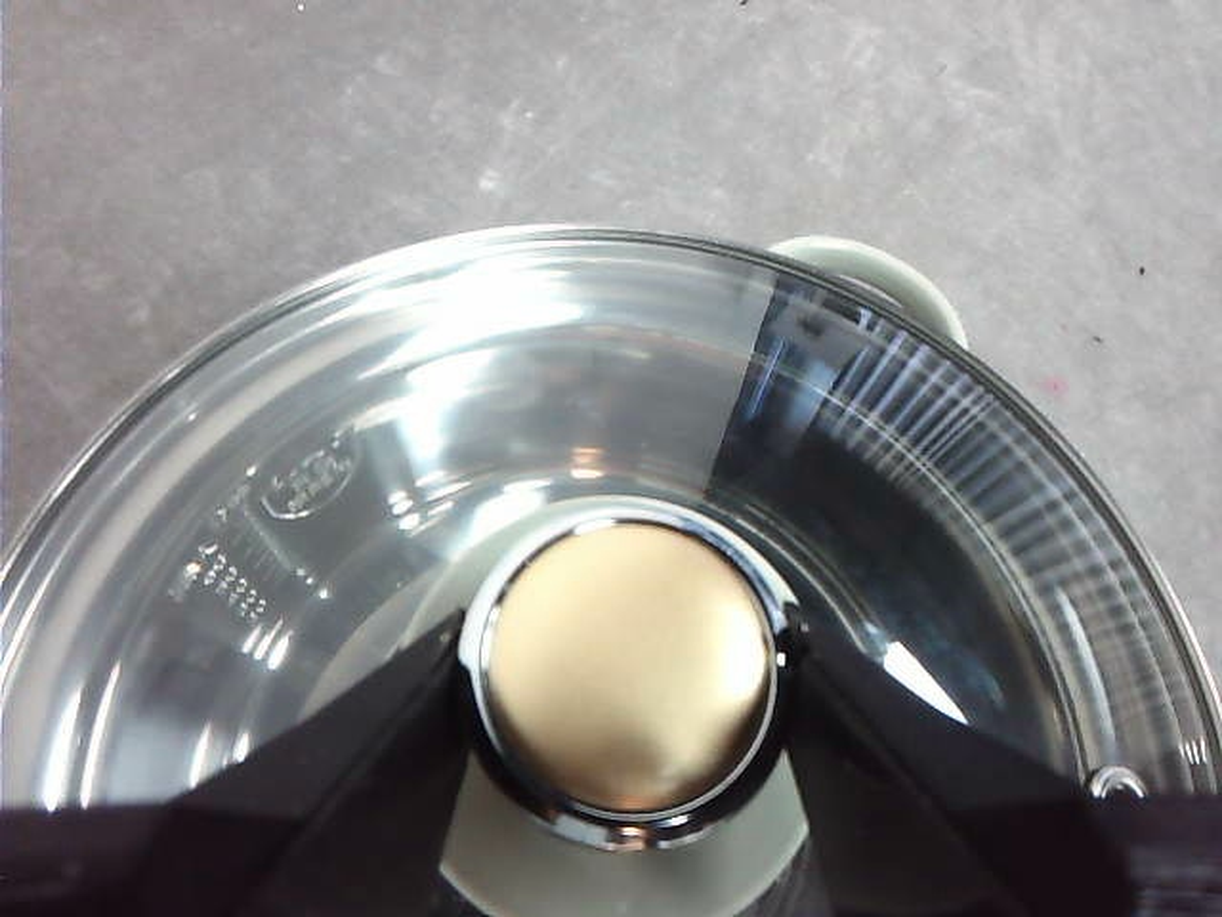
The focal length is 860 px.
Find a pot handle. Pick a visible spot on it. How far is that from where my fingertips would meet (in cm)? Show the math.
Where the fingertips would meet: at (624, 634), depth ≈ 13.3 cm
Pot handle: at (850, 258), depth ≈ 25.2 cm
Ahead = object depth − fingertip depth = 25.2 − 13.3 = 11.9 cm
Right of the fingertips ≈ 6.5 cm
Down from the fingertips ≈ -8.5 cm
Distance = √(ahead² + right² + down²) = √(11.9² + 6.5² + (-8.5)²) = 16.0 cm
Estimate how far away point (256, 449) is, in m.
0.199
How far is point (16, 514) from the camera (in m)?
0.313
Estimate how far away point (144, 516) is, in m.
0.183
